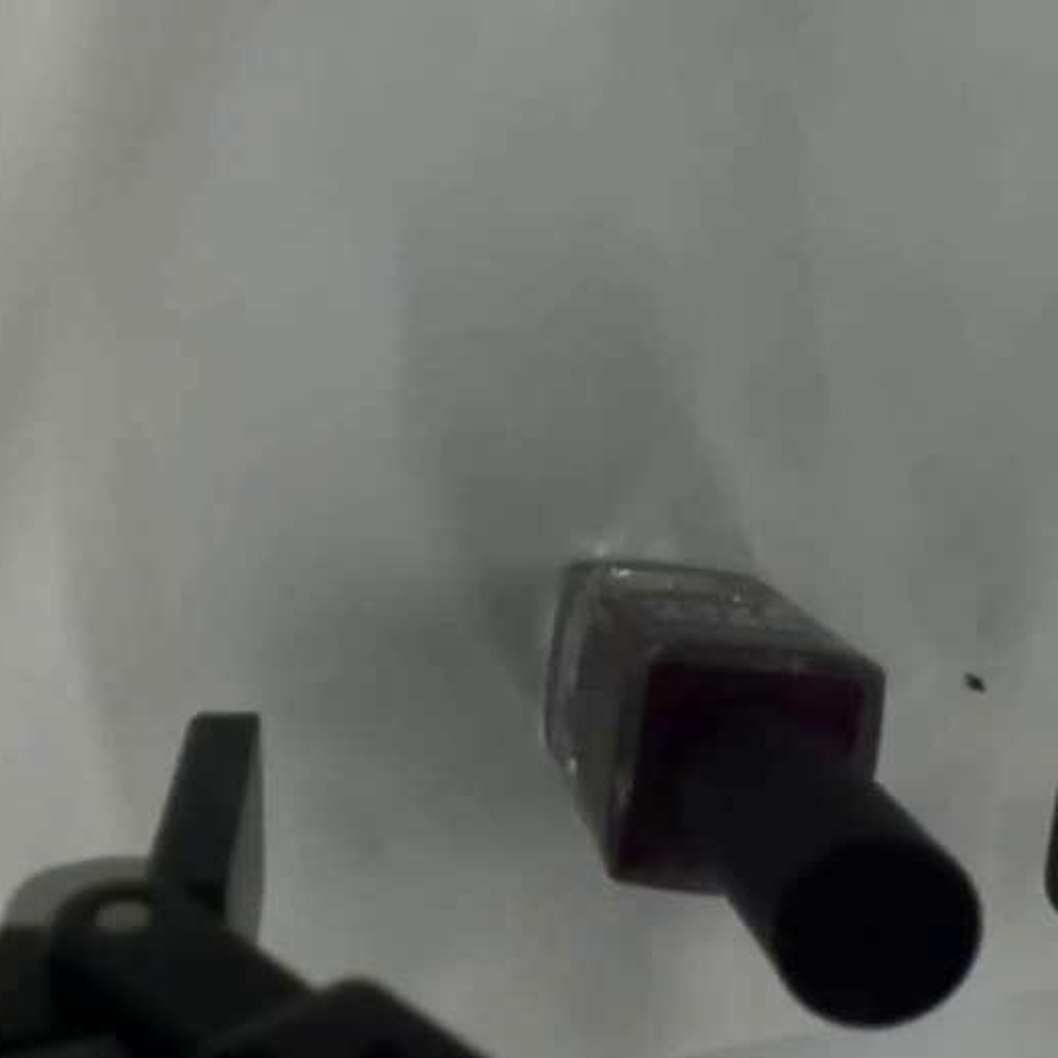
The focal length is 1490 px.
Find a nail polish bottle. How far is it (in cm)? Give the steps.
Position in the image: (711, 738)
Endpoints: (601, 852), (879, 733)
Apparent span = √((879 - 601)² + (852 - 733)²) = 302 px
Real span ≈ 3.1 cm
Depth = focal length · real span / apparent span = 1490 · 3.1 / 302 = 15.3 cm
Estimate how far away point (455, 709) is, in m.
0.199
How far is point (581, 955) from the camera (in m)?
0.208
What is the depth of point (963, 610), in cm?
19.9
